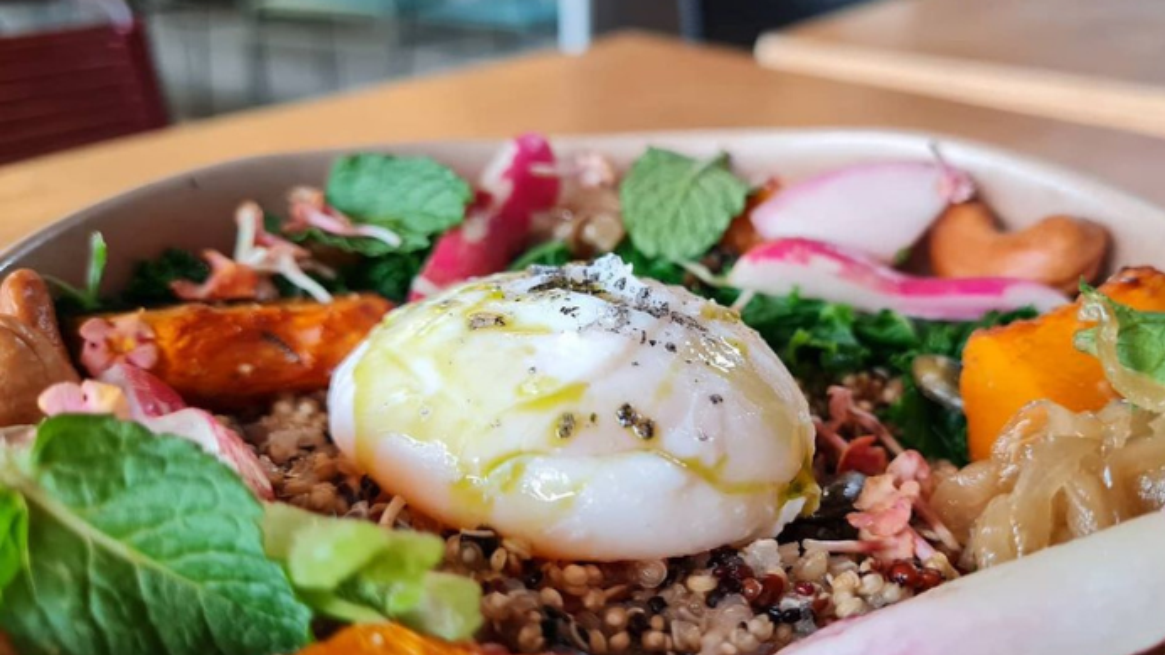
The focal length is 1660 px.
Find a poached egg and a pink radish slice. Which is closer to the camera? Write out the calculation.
Poached egg: pixel (581, 415), depth ~ 18.8 cm
Pink radish slice: pixel (973, 635), depth ~ 16.5 cm
Compare the depths: 16.5 < 18.8
Answer: pink radish slice
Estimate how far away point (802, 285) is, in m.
0.253
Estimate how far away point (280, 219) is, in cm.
26.1
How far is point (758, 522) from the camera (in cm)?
19.4
